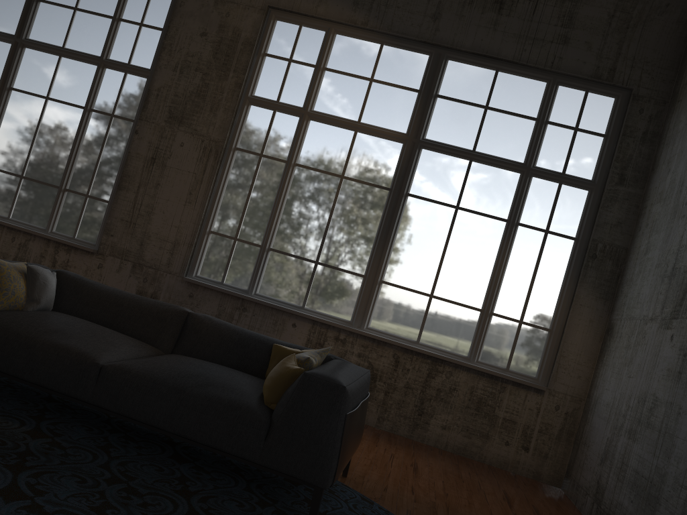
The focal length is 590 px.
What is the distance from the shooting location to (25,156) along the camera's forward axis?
7422 mm

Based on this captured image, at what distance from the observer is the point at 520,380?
6.31 meters

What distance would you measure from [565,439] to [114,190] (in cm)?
588

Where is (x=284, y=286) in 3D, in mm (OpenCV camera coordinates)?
(-686, 116, 6871)

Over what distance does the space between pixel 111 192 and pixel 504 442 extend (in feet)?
17.7

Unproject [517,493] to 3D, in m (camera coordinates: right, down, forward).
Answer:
(1.60, 2.00, 5.47)

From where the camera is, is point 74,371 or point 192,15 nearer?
point 74,371

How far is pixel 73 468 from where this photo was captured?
123 inches

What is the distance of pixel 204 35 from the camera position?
7154mm

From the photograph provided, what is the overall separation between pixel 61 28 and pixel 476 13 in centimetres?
512

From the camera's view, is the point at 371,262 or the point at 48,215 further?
the point at 48,215

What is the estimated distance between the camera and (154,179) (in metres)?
7.10

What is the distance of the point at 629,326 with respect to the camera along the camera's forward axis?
18.5ft

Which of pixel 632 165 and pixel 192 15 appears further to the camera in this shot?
pixel 192 15

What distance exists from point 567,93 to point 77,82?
5.87m

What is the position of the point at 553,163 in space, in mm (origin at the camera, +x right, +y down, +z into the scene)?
(2319, -1248, 6578)

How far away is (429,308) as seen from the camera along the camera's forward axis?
6640 millimetres

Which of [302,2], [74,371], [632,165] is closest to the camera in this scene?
[74,371]

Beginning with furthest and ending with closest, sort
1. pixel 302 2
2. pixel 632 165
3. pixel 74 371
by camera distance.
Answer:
pixel 302 2 → pixel 632 165 → pixel 74 371

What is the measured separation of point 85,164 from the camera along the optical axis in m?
7.31

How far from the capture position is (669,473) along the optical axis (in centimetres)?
403

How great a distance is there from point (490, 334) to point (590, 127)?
8.31 feet

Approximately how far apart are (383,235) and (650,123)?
3.11 m
